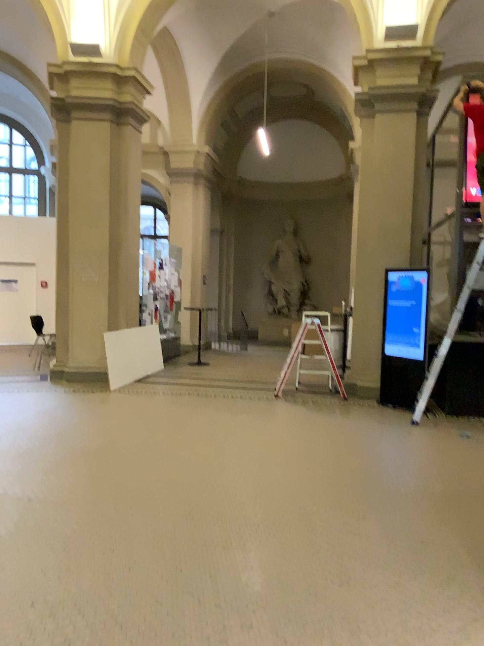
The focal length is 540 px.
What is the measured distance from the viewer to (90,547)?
3018mm

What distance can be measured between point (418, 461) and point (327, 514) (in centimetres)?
150

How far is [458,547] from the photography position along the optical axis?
3.16m

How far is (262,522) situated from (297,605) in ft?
2.89

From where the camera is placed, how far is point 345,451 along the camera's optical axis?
494 centimetres

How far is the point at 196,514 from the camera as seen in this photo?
11.5ft

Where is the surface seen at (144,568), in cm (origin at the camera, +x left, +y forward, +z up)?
(52, 282, -130)

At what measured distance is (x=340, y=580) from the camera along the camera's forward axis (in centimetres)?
276

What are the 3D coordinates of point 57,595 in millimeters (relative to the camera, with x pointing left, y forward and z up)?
(882, 2555, -1307)

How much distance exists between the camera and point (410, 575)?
283 cm

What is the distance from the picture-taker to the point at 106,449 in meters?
4.73

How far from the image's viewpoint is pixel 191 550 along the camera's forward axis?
3.03m

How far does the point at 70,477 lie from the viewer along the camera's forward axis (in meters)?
4.07

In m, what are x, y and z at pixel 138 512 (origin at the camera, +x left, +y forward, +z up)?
(0.68, 3.50, -1.25)
